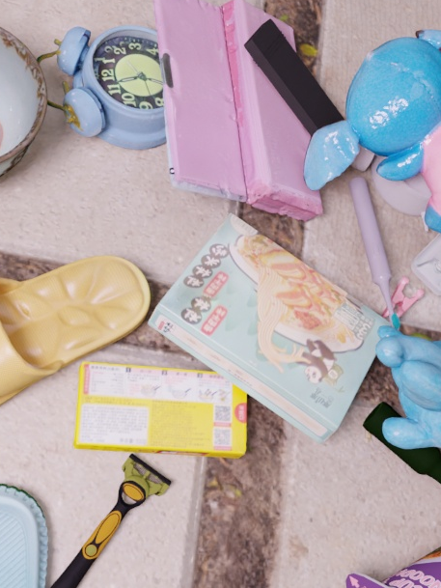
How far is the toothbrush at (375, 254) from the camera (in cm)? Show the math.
Edge pixels: (356, 176), (391, 314)
Actual size parallel to the image plane ≈ 14.3 cm
Size in pixels = sqrt((391 - 356)^2 + (314 - 176)^2) = 142 px
Focal length ≈ 890 px
Distance = focal length * actual size / size in pixels = 890 * 14.3 / 142 = 89.6 cm
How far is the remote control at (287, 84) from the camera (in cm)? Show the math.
Edge pixels: (256, 30), (326, 126)
Actual size parallel to the image plane ≈ 12.2 cm
Size in pixels = sqrt((326 - 256)^2 + (126 - 30)^2) = 119 px
Distance = focal length * actual size / size in pixels = 890 * 12.2 / 119 = 91.2 cm
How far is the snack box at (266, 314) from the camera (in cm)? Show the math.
Edge pixels: (187, 267), (359, 386)
Actual size parallel to the image plane ≈ 19.7 cm
Size in pixels = sqrt((359 - 187)^2 + (386 - 267)^2) = 209 px
Distance = focal length * actual size / size in pixels = 890 * 19.7 / 209 = 83.9 cm
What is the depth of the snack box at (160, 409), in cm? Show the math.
Edge pixels: (76, 406), (248, 417)
Actual size parallel to the image plane ≈ 15.4 cm
Size in pixels = sqrt((248 - 76)^2 + (417 - 406)^2) = 172 px
Distance = focal length * actual size / size in pixels = 890 * 15.4 / 172 = 79.7 cm
